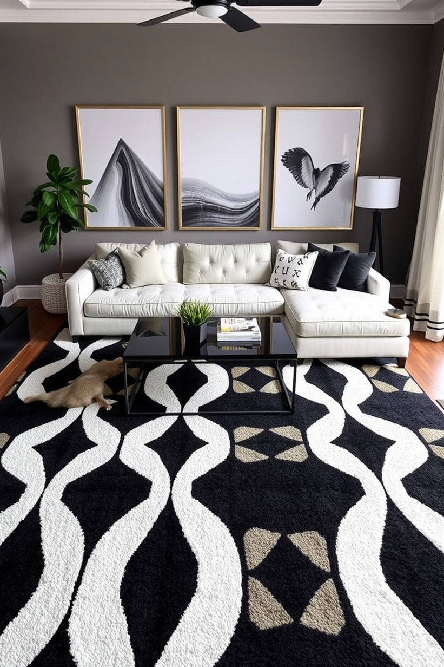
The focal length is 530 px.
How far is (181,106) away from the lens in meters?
5.12

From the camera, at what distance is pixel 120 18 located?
485 centimetres

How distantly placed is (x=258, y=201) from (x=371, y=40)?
71.8 inches

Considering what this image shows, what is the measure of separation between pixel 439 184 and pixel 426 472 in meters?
2.93

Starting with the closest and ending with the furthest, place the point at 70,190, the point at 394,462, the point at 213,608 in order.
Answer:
the point at 213,608 → the point at 394,462 → the point at 70,190

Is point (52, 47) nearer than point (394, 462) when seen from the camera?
No

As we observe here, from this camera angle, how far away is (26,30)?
4.93 meters

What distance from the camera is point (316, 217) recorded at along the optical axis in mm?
5463

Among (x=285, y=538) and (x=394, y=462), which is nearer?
(x=285, y=538)

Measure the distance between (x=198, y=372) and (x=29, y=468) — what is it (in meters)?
1.50

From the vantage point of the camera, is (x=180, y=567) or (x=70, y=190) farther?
(x=70, y=190)

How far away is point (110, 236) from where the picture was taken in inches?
217

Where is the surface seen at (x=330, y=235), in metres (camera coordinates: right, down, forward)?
(1.14, -1.03, 5.54)

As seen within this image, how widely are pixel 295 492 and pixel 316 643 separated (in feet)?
2.73

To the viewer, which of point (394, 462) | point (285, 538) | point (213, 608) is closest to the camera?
point (213, 608)

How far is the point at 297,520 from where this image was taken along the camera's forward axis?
7.96 feet

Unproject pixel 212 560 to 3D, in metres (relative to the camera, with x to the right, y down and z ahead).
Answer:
(-0.04, 0.93, 2.18)

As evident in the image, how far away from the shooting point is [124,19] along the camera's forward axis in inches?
192

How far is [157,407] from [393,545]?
5.55 feet

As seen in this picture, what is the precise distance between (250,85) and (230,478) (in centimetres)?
397

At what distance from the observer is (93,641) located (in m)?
1.82

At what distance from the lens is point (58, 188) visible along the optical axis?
489cm

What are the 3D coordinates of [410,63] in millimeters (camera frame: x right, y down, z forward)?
(1818, -2606, 5105)
